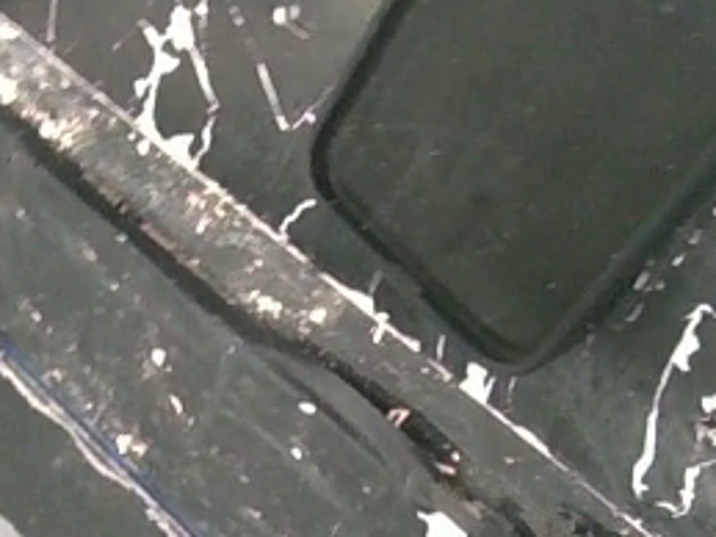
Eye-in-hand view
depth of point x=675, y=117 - 21.4cm.
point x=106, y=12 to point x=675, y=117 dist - 15.4cm.
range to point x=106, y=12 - 29.2cm.
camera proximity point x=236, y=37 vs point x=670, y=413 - Point x=670, y=413.
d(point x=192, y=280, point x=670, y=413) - 13.5cm.
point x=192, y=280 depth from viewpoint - 29.9cm.
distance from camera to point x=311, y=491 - 28.5cm.
